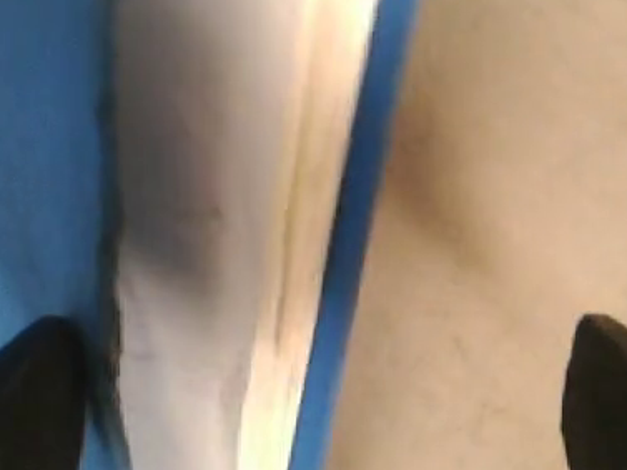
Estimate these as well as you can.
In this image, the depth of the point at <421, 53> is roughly 161 mm.
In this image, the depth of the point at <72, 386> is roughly 98 mm.
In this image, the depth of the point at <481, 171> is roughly 152 mm.
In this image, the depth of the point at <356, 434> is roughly 171 mm.
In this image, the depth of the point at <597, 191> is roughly 138 mm.
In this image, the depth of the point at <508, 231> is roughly 149 mm.
